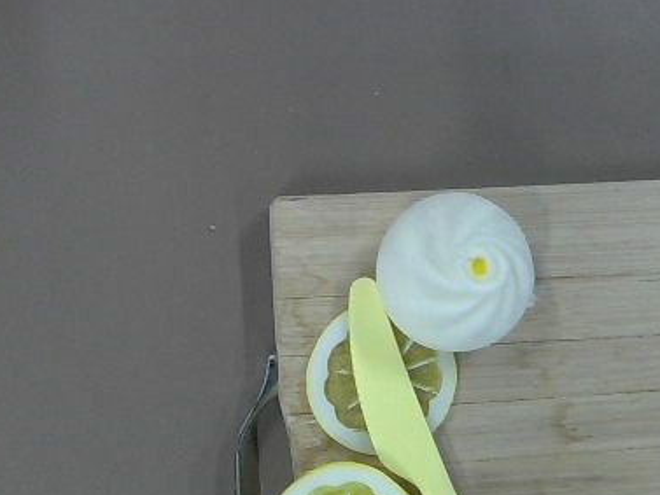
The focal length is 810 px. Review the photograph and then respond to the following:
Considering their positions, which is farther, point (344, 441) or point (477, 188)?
point (477, 188)

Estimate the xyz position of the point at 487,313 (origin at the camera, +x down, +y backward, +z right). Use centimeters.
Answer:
(2.4, -29.2, 5.6)

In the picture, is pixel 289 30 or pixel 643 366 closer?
pixel 643 366

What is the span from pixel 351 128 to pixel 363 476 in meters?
0.15

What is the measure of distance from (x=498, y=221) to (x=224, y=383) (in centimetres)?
13.3

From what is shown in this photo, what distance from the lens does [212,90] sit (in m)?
0.35

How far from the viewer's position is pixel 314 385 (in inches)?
12.17

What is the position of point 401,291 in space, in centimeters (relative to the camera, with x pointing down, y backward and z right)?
(1.6, -29.7, 2.6)

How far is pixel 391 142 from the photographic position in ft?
1.20

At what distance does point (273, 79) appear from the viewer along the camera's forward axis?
1.178 feet

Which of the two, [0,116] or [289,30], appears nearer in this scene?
[0,116]

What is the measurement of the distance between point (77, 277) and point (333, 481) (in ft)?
0.45

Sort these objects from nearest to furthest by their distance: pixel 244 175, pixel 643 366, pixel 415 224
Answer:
1. pixel 415 224
2. pixel 643 366
3. pixel 244 175

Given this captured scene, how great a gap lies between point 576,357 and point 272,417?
0.409 ft

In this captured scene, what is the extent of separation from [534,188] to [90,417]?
0.20 metres

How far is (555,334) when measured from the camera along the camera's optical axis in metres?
0.33

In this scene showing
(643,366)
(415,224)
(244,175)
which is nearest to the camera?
(415,224)

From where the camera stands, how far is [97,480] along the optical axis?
33.1 cm

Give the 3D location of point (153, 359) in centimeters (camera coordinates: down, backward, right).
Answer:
(4.7, -33.9, -7.4)

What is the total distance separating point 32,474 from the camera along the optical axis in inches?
12.90

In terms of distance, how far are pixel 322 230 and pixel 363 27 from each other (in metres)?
0.10

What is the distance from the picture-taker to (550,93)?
37.3 cm

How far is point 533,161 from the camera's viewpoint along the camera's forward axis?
1.213ft
